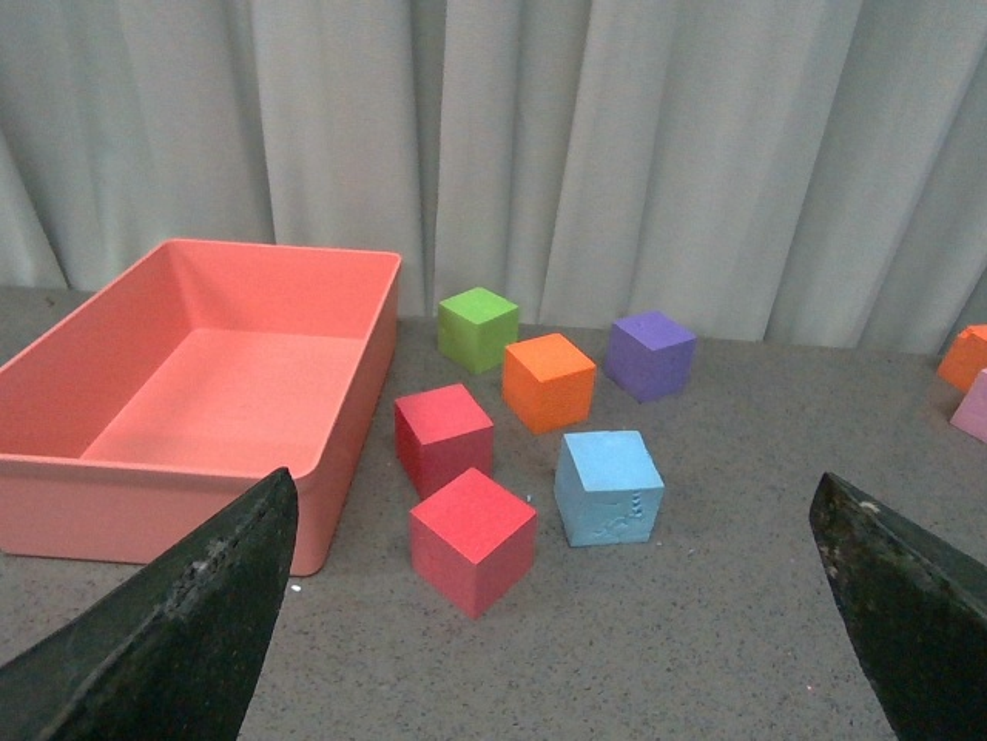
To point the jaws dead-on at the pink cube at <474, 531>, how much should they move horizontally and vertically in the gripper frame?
left: 2.1 cm, down: 20.6 cm

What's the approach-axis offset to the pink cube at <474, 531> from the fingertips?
around 20.5 cm

